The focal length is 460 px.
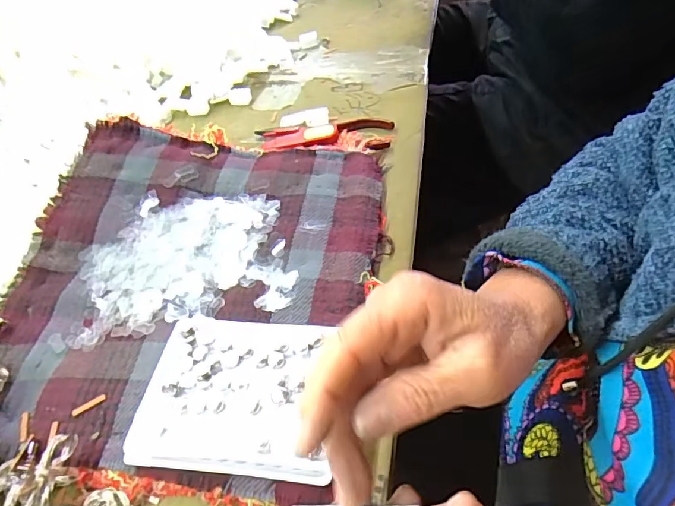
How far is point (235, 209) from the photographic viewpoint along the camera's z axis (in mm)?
425

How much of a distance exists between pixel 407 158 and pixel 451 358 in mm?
317

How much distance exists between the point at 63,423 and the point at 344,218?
0.26 m

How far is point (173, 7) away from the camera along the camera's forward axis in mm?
734

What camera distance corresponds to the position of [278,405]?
290 millimetres

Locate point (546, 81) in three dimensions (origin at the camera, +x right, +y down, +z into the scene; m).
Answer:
(0.307, -0.252, 0.668)

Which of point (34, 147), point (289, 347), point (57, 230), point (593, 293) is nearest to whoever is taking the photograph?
point (593, 293)

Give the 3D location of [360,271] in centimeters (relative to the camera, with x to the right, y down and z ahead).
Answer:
(1.9, 1.4, 37.0)

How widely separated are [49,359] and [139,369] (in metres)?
0.08

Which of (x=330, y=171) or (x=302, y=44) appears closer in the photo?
(x=330, y=171)

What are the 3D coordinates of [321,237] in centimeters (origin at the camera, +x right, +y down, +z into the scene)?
(-1.3, -1.3, 39.7)

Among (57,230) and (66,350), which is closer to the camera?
(66,350)

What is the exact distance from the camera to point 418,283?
19.9 centimetres

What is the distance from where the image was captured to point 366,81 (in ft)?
1.93

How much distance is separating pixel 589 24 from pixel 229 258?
0.52 meters

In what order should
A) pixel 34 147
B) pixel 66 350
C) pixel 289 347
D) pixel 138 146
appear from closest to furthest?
1. pixel 289 347
2. pixel 66 350
3. pixel 138 146
4. pixel 34 147

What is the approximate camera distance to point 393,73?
23.55 inches

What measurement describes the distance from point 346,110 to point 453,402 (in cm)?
43.8

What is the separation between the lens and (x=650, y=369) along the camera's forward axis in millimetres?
220

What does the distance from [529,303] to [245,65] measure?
55.5cm

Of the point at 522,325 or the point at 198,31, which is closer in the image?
the point at 522,325

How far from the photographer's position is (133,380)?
12.98 inches

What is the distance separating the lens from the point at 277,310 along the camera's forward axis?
35.1 centimetres
